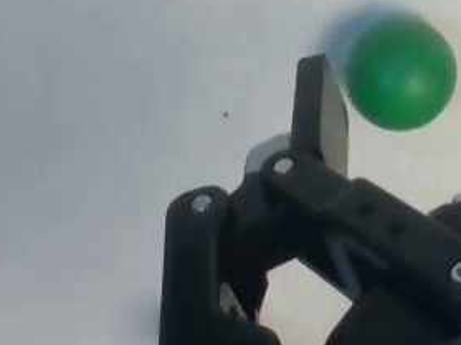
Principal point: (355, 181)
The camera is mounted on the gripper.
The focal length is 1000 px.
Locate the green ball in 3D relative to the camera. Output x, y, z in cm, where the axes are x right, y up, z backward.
(1.8, 4.0, -37.5)
